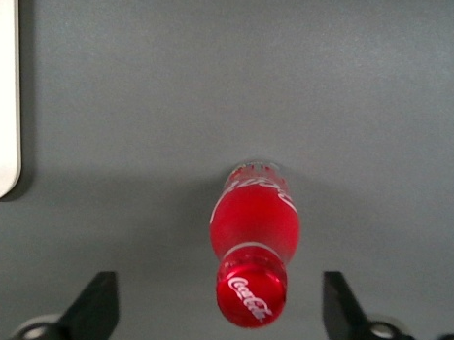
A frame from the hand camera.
Estimate the width of the red cap at (251, 288): is it above 1 centimetre?
Yes
The red cap at (251, 288) doesn't move. Which direction in the frame, up or down, does the bottle have to travel to reach it?
down
